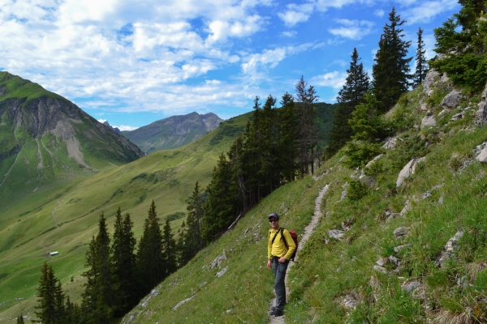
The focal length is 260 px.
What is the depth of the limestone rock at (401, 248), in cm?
598.8
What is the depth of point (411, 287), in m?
4.97
